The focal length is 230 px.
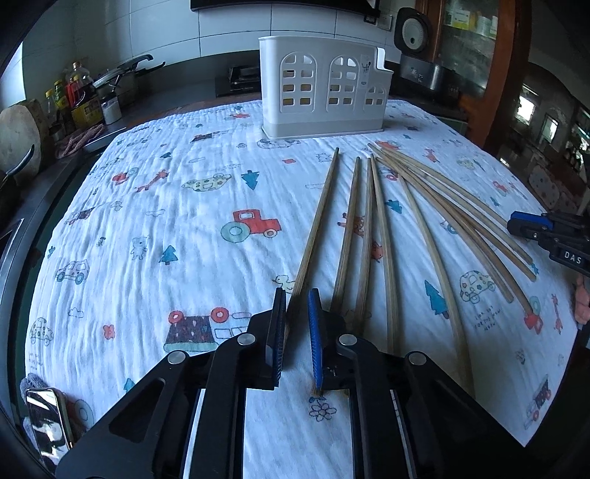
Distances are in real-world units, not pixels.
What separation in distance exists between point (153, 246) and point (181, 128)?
0.276m

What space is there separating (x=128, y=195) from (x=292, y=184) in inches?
7.38

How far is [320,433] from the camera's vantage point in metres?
0.083

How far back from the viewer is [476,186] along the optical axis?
0.242m

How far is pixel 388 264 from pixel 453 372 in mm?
90

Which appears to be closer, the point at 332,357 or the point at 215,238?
the point at 332,357

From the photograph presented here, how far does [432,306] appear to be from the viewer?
0.434ft

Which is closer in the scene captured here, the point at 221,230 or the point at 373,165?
the point at 221,230

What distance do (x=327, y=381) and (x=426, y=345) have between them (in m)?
0.090

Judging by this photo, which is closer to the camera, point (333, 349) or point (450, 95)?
point (333, 349)

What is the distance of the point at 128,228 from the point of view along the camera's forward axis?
0.170 metres

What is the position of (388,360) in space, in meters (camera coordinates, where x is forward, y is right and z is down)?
(0.068, 0.032, 0.043)

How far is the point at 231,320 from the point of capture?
125mm

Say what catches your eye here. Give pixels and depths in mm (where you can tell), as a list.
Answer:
- white utensil holder [325, 93]: 250 mm
- phone [48, 420]

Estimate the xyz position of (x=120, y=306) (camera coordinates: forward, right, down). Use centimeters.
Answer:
(12.1, -12.7, 4.9)

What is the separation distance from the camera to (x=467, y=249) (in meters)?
0.165

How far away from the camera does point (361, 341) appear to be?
0.073 meters

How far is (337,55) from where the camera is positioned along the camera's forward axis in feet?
0.693
